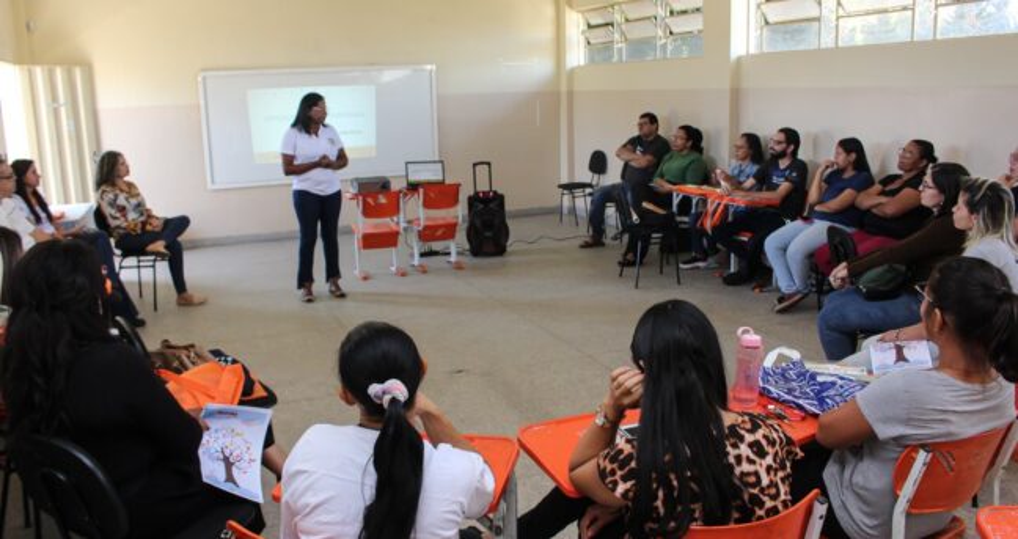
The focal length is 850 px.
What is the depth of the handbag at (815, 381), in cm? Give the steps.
Endpoints: (764, 357), (864, 387)
Physical span ≈ 28.1 cm
Span in pixels = sqrt((864 - 764)^2 + (387 - 357)^2) = 104 px
Depth = focal length * physical span / span in pixels = 850 * 28.1 / 104 = 229.7 cm
